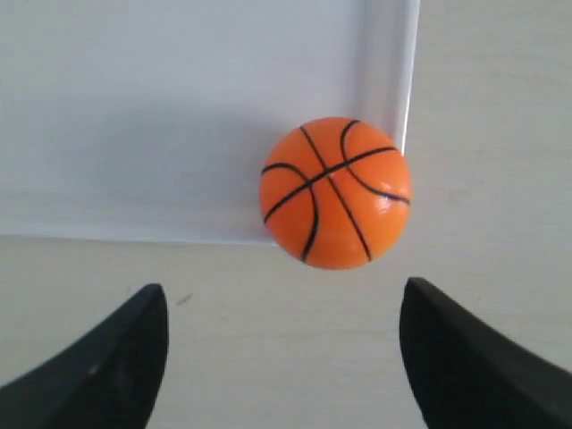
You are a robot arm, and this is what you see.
Query: Edge to edge, how wide is the orange ball?
1: 0.04 meters
2: 0.06 meters
Result: 2
Query: So how far away from us is the orange ball in this picture?
1: 0.33 meters
2: 0.22 meters
3: 0.15 meters
4: 0.49 meters
Result: 3
